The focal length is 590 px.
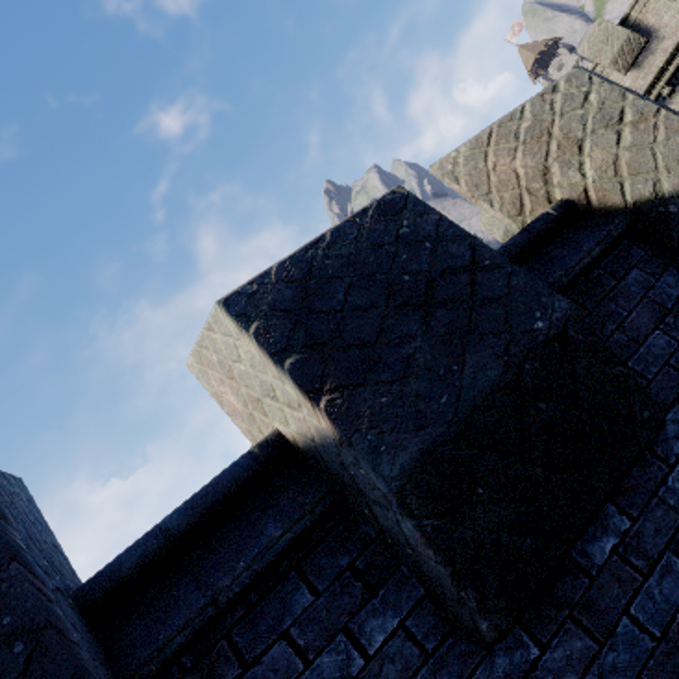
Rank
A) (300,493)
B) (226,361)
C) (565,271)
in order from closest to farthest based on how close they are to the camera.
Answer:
1. (300,493)
2. (226,361)
3. (565,271)

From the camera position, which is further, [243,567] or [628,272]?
[628,272]

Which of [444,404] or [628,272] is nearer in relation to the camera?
[444,404]

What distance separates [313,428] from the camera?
2.68 metres

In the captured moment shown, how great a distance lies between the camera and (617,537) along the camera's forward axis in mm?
2929

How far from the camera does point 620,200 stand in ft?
13.3

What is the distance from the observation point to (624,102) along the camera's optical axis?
13.1ft

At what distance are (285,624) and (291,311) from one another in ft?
4.27

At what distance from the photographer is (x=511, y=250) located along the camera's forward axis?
3875mm

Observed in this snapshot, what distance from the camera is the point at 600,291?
12.2 ft

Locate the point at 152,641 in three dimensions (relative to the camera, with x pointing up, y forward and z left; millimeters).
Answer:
(-1145, 2494, 736)

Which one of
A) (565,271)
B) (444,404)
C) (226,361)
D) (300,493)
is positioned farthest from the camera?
(565,271)

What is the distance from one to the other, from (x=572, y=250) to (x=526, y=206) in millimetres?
659

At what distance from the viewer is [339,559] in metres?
2.78

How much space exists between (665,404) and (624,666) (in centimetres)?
131

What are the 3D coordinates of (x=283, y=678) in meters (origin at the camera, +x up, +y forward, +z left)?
(-1.28, 2.54, 0.23)

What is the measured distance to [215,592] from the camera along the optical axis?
259 centimetres

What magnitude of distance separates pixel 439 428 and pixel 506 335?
1.96 feet

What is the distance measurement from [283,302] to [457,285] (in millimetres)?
876

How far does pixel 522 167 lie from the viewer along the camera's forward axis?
433cm

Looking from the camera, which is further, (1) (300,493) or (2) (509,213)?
(2) (509,213)

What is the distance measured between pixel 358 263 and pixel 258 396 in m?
0.85

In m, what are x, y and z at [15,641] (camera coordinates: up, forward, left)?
(-0.95, 2.05, 1.05)
